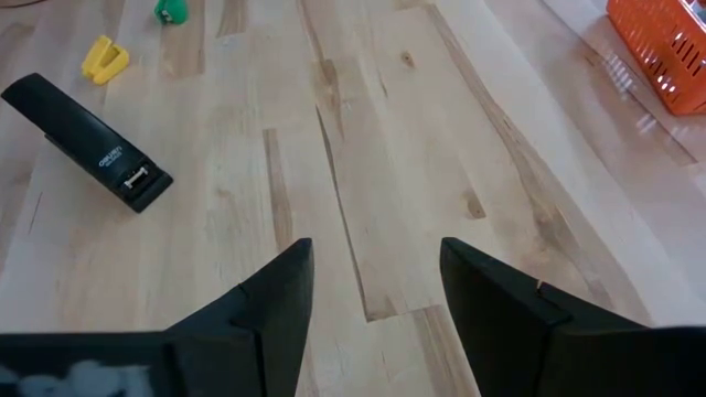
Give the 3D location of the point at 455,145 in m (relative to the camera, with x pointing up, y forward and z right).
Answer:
(0.036, 0.252, 0.073)

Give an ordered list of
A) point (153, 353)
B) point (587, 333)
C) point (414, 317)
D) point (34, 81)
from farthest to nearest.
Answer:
point (34, 81), point (414, 317), point (587, 333), point (153, 353)

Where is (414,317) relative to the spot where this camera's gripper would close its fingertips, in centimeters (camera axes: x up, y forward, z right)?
(-4.7, 8.7, 2.4)

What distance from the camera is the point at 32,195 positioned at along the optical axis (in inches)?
10.17

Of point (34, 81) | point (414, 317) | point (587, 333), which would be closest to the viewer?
point (587, 333)

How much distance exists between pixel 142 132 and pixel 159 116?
0.063ft

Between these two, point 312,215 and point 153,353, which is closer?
point 153,353

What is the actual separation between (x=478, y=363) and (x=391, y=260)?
0.128m

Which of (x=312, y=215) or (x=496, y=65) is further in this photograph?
(x=496, y=65)

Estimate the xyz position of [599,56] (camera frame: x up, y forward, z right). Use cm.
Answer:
(11.3, 28.6, 20.0)

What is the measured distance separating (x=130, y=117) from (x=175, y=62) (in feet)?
0.225

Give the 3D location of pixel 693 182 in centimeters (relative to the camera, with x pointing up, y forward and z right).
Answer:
(0.9, 22.4, 21.5)

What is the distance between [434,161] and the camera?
0.809ft

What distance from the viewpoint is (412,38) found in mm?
315

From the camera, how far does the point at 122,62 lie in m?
0.321

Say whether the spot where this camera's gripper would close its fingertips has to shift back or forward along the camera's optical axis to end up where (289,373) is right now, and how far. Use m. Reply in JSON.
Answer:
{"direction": "back", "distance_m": 0.031}

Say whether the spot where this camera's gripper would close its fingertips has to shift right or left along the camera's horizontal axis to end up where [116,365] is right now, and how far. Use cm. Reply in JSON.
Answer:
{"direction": "left", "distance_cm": 3.3}

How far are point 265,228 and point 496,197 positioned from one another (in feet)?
0.489

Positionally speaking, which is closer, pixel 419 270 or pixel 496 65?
pixel 419 270

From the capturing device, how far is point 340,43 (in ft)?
1.048

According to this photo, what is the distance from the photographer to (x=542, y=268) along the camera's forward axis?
204mm

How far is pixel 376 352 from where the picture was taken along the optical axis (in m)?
0.189

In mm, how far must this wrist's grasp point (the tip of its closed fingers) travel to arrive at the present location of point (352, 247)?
111

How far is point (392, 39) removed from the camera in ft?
1.039

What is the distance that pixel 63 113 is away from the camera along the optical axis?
0.760ft

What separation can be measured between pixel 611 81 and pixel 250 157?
0.914 ft

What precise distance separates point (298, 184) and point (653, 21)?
0.277 metres
